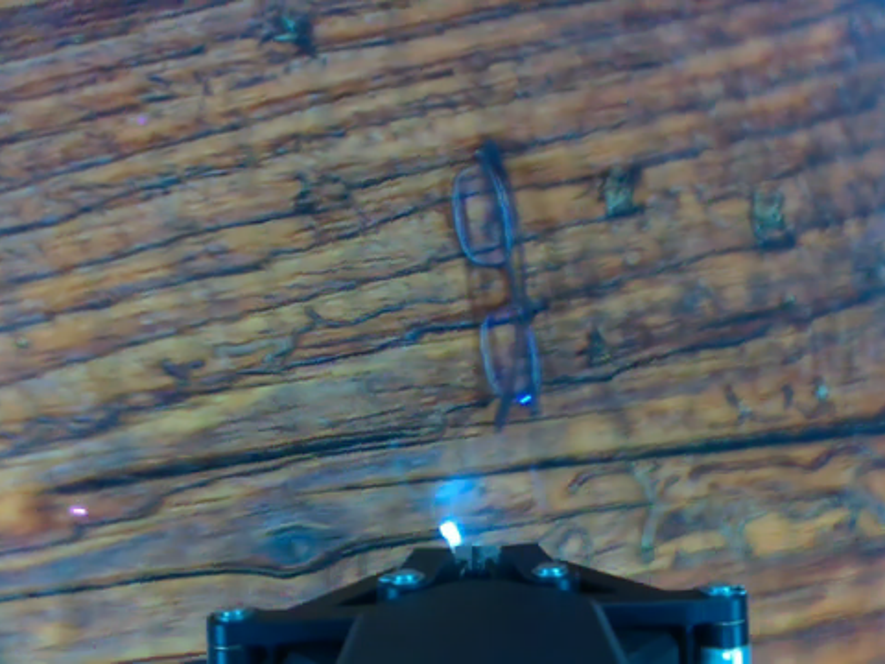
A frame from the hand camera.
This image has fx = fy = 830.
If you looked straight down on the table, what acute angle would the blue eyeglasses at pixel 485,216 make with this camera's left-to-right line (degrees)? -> 79
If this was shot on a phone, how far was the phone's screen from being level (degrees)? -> 2
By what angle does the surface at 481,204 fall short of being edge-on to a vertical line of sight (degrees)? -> 89
